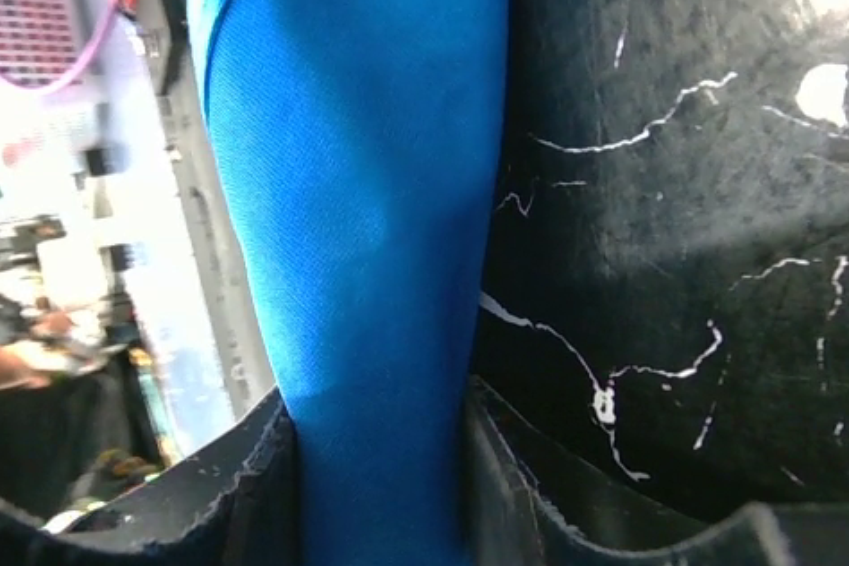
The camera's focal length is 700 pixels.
- the blue cloth near x=371, y=215 lateral offset: left 0.2 centimeters
